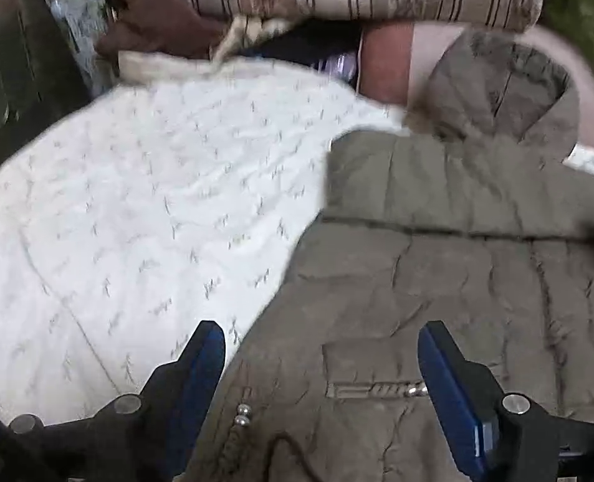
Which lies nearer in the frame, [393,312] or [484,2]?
[393,312]

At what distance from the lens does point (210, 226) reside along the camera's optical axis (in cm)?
42.6

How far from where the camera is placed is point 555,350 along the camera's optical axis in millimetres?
262

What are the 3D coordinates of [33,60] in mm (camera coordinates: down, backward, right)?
(-484, -789, -739)

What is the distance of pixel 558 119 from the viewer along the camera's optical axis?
19.08 inches

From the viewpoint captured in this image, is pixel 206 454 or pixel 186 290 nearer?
pixel 206 454

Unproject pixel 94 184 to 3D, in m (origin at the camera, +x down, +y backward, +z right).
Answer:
(-0.077, -0.489, -0.289)

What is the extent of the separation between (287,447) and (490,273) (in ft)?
0.801

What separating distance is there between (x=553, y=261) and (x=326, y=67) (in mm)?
596

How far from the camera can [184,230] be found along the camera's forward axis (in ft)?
1.374

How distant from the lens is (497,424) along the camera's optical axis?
67 millimetres

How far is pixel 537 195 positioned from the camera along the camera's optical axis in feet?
1.193

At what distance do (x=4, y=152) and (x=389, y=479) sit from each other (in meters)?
1.090

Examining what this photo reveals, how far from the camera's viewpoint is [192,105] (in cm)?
65.4

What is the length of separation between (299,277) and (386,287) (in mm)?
78

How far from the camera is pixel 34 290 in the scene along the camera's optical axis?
0.343 m

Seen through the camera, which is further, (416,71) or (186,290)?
(416,71)
